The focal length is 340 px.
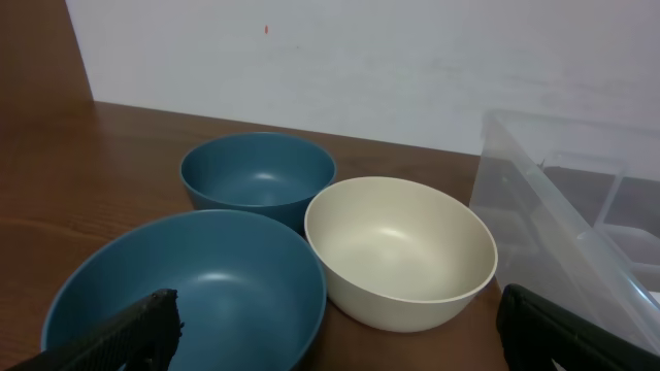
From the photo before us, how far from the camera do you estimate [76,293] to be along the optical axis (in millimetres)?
216

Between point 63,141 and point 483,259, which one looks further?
point 63,141

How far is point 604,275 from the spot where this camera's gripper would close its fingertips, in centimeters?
16.3

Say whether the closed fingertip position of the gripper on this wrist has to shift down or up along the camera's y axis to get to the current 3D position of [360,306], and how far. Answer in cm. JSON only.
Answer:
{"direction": "down", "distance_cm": 5.7}

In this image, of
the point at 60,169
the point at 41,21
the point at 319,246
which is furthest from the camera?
the point at 41,21

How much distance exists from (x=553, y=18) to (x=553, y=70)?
0.077 m

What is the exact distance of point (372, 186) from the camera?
36.4cm

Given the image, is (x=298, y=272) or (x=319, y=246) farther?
(x=319, y=246)

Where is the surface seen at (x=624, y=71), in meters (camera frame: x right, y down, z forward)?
(0.446, -0.175, 0.506)

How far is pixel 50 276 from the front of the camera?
0.964 feet

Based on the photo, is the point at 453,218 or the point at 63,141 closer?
the point at 453,218

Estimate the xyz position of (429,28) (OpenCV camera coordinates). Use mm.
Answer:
(149, -243, 513)

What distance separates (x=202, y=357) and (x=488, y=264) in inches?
9.24

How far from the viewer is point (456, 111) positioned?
1.877 feet

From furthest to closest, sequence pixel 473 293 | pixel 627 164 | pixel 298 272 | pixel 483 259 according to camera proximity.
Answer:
pixel 627 164, pixel 483 259, pixel 298 272, pixel 473 293

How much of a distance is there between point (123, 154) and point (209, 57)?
22.3 cm

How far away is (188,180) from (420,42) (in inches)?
15.90

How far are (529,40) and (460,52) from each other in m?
0.100

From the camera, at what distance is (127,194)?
0.408 m

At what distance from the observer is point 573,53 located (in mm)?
503

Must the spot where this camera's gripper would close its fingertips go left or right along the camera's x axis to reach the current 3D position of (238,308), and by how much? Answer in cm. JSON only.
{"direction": "left", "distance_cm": 7.8}

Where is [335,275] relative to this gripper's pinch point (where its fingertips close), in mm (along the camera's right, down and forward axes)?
(3, 33, 155)

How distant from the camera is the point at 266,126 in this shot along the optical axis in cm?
63.1

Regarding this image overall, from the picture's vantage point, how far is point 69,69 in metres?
0.607

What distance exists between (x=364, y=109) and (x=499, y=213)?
330 millimetres

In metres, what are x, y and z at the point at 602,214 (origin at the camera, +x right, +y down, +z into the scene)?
(0.348, 0.037, 0.426)

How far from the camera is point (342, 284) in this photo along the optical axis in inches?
9.84
